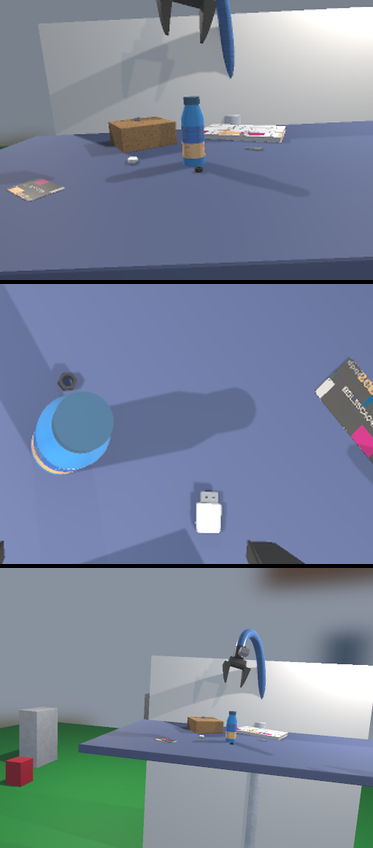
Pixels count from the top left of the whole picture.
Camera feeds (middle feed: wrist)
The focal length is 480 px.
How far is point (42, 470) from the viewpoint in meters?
0.34

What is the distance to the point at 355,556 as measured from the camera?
42.4 centimetres

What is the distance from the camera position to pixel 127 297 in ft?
1.27

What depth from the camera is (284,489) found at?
41.1 centimetres

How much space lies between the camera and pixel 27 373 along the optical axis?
350mm

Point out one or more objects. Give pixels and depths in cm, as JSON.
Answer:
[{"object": "card", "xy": [361, 411], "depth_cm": 44.9}, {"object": "plug", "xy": [208, 513], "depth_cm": 37.7}, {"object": "bottle", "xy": [74, 431], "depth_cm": 23.1}, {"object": "nut", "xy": [70, 376], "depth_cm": 35.6}]

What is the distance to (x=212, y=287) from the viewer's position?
16.38 inches

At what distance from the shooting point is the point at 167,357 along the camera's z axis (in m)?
0.39
